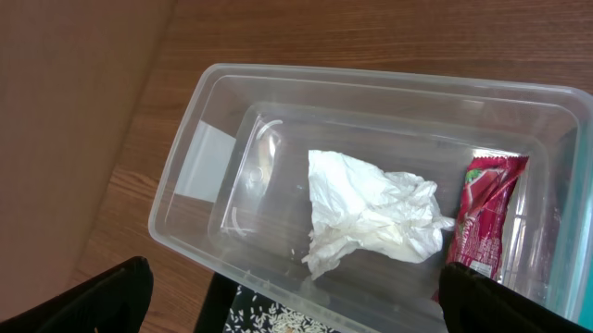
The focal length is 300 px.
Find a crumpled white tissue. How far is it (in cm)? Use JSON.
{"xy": [372, 215], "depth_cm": 27.1}
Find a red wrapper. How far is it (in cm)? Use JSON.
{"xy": [481, 217], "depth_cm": 24.9}
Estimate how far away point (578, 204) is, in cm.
16.5
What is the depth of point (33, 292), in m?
0.439
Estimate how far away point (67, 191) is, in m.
0.454
